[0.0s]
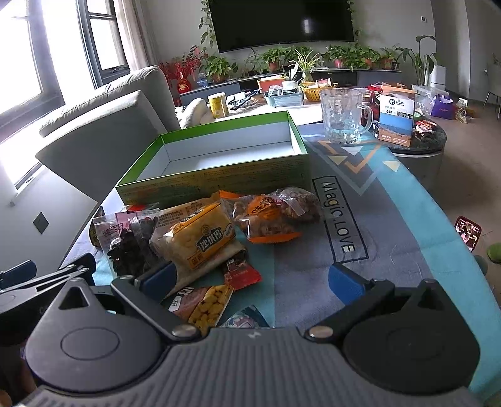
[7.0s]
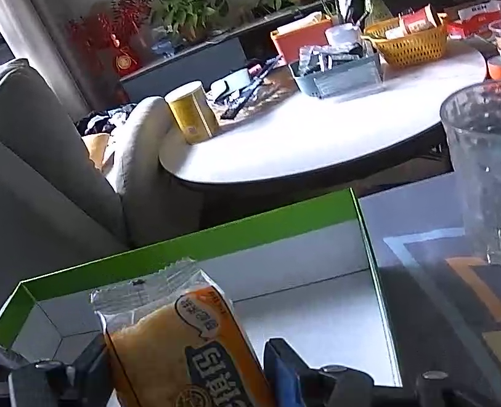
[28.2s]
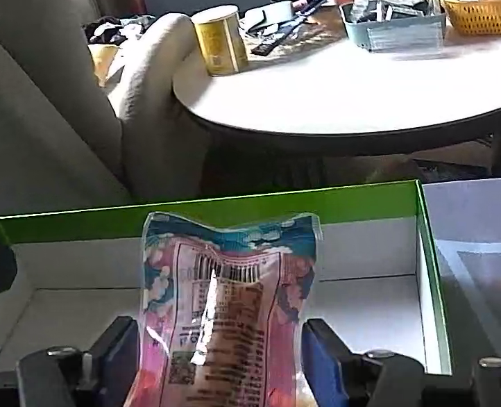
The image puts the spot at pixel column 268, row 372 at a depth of 0.123 m.
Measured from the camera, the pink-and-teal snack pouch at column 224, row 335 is 0.127 m away.
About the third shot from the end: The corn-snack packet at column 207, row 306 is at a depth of 0.182 m.
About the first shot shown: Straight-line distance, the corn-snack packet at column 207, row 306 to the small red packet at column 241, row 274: 0.048 m.
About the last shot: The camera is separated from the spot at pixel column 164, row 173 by 0.887 m.
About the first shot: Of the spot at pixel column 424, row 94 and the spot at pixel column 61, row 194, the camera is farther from the spot at pixel column 424, row 94.
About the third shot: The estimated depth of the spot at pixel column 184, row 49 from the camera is 1.046 m.
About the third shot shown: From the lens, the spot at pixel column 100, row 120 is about 0.724 m away.
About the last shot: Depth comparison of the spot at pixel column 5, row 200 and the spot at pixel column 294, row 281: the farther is the spot at pixel column 5, row 200.
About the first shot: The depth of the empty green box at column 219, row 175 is 0.284 m.
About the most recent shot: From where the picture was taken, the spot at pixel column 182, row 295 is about 0.136 m away.
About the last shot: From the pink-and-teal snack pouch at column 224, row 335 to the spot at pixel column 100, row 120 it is 0.652 m.
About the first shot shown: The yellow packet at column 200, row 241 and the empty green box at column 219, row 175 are 0.095 m apart.
